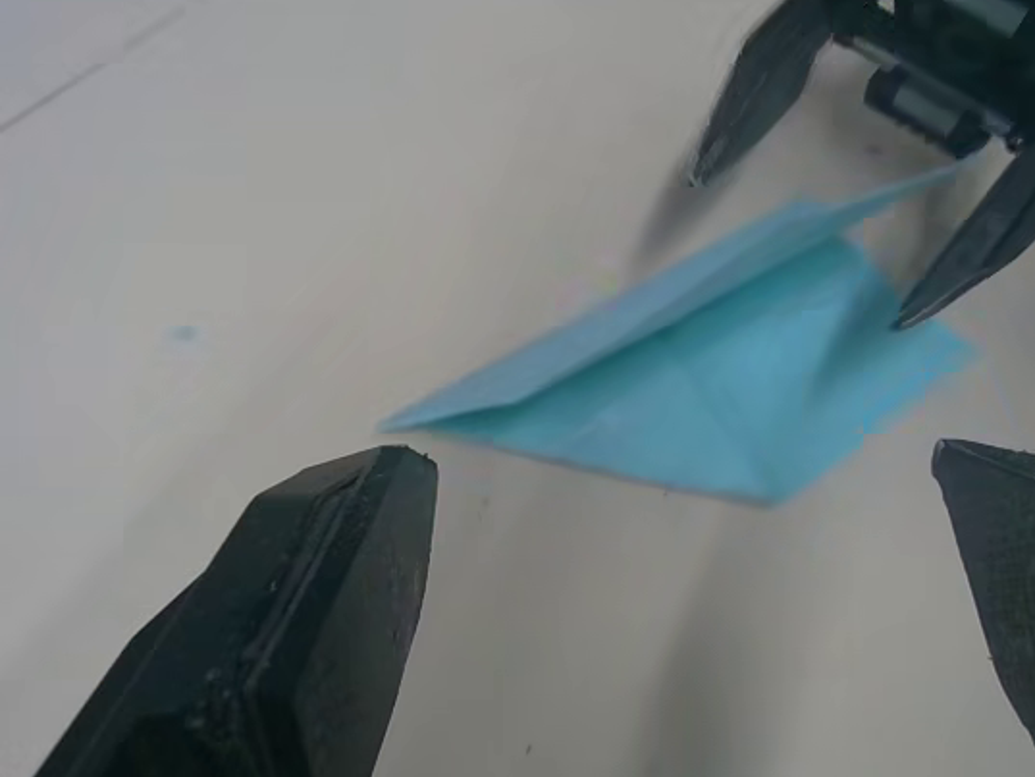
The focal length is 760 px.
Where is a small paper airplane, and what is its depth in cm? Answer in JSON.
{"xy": [712, 357], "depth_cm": 20.9}
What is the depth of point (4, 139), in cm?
22.5
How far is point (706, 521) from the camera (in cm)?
18.8
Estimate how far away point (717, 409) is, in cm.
20.1
